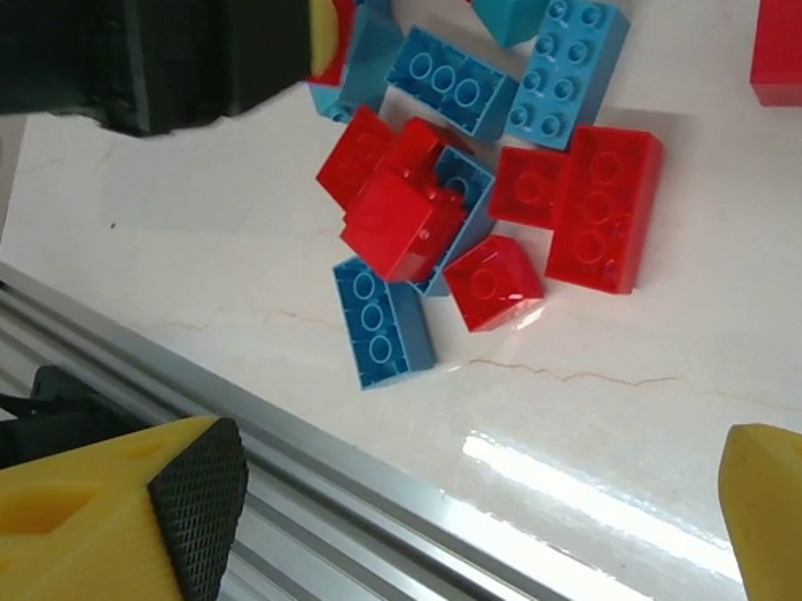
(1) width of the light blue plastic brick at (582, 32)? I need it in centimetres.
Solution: 3.5
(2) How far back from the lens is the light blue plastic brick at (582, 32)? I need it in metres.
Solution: 0.266
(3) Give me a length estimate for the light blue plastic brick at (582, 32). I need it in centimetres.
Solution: 6.2
